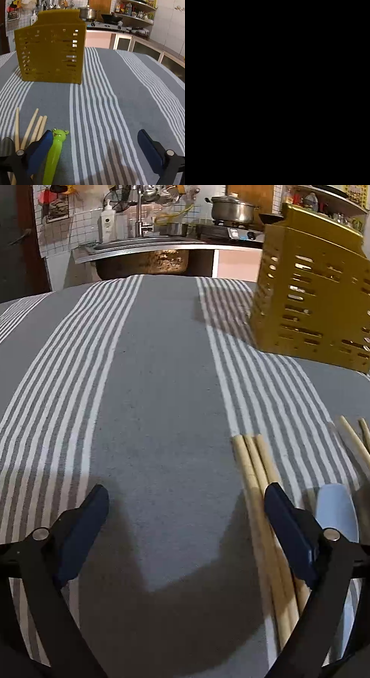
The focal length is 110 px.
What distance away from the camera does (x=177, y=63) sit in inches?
36.23

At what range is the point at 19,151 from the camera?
6.2 centimetres

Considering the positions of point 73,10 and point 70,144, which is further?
point 73,10

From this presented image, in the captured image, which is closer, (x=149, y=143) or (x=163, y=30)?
(x=149, y=143)

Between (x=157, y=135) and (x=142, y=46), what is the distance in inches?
59.02

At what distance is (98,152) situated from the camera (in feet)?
0.41

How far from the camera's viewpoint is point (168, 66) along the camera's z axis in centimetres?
107.5

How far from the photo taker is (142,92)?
23.1 centimetres

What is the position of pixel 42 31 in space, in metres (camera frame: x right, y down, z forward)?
(-0.093, -0.115, 0.164)

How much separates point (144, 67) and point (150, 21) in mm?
1783

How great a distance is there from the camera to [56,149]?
4.47 inches

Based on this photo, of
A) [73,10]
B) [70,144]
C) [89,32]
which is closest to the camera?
[70,144]

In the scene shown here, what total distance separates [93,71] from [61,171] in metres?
0.24

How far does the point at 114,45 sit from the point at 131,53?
3.310ft

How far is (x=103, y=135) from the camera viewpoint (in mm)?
146

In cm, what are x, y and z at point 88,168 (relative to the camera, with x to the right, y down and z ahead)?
(-0.5, 9.2, 10.7)

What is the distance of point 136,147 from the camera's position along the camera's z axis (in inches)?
5.23

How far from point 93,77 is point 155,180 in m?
0.25

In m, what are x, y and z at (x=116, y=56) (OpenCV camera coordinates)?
(0.089, -0.138, 0.390)

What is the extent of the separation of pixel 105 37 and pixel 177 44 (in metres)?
1.21

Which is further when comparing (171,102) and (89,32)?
(89,32)

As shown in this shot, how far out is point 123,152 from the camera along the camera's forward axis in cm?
12.6

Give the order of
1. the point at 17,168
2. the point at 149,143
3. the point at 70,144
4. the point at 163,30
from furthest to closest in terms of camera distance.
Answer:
the point at 163,30 → the point at 70,144 → the point at 149,143 → the point at 17,168
